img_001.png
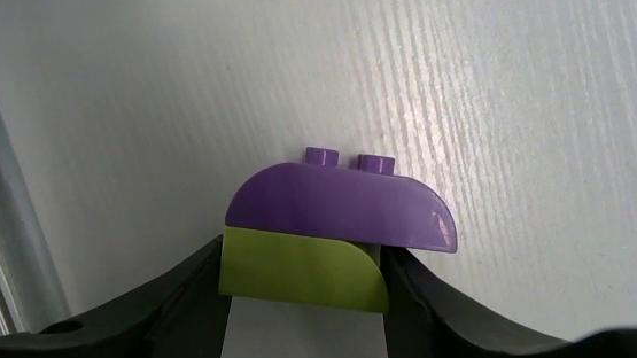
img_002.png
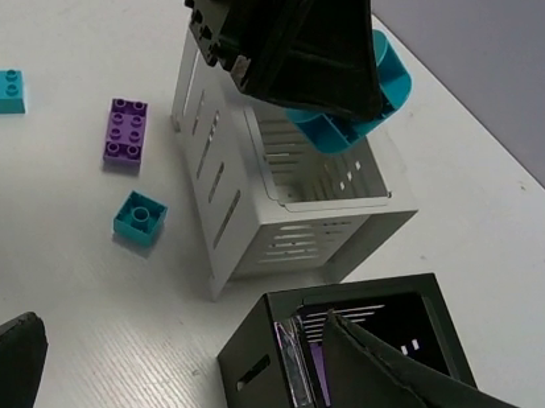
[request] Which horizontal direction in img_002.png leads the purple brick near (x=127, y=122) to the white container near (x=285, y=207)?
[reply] Right
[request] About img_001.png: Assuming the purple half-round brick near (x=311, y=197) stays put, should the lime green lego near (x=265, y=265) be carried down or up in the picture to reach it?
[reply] Up
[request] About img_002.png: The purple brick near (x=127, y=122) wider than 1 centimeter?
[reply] Yes
